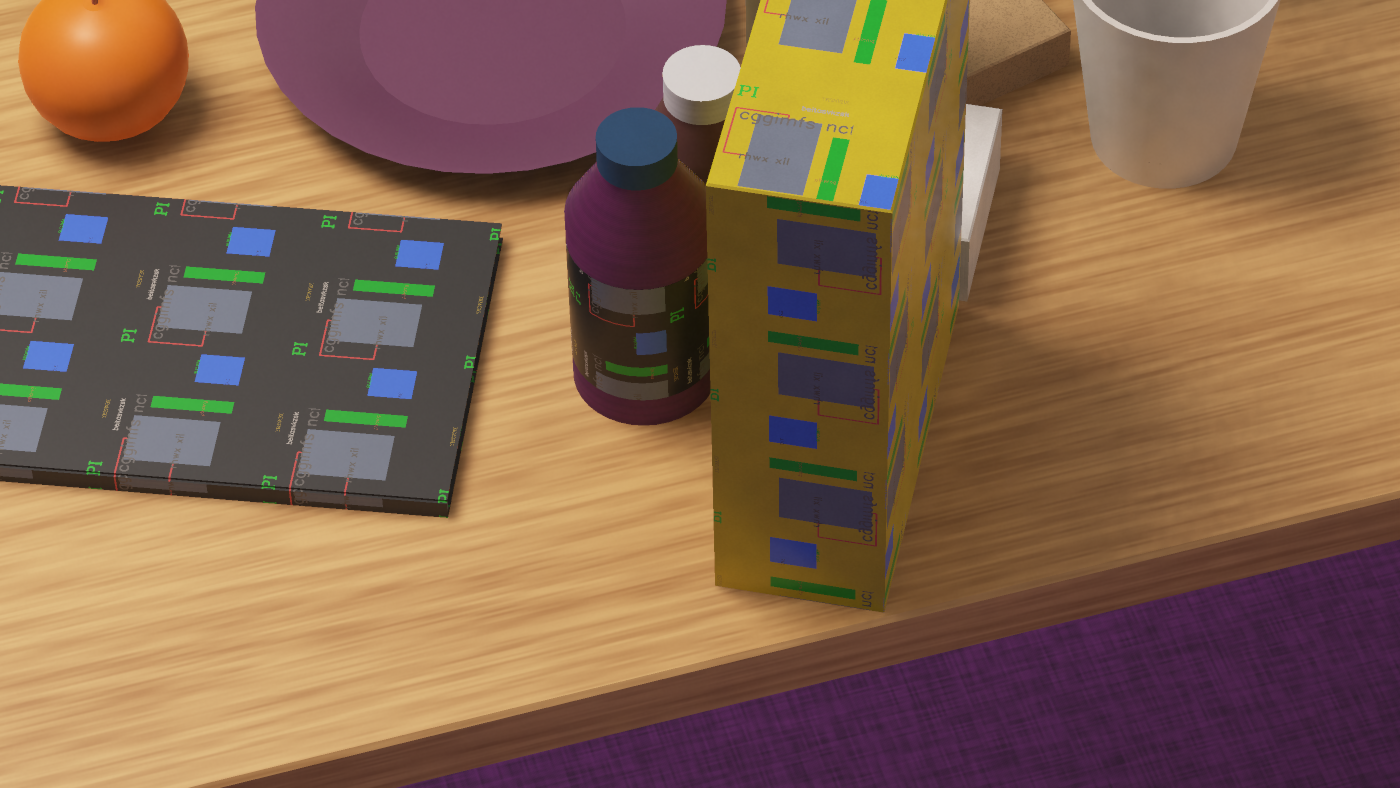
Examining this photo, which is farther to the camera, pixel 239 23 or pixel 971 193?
pixel 239 23

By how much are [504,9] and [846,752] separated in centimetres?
100.9

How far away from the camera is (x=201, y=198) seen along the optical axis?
1.921 meters

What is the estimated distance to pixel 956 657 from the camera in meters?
2.950

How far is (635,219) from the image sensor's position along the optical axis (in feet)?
5.789

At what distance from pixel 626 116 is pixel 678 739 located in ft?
3.902

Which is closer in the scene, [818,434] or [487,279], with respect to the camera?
[818,434]

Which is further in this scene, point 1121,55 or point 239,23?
point 239,23

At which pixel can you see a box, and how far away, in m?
(832, 288), 1.647 m

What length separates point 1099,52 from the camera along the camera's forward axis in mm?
1865

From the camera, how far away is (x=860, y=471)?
171.8 cm

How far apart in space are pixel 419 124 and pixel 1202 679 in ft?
3.682

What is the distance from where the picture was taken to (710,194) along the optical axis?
1624 millimetres

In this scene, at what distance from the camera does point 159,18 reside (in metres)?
1.912

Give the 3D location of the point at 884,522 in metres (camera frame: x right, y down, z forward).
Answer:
(0.067, 0.047, 1.737)

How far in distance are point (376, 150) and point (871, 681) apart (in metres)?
1.090

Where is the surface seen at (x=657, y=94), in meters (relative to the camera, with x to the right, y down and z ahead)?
(-0.017, -0.121, 1.932)

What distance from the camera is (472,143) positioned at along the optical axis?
1923 mm
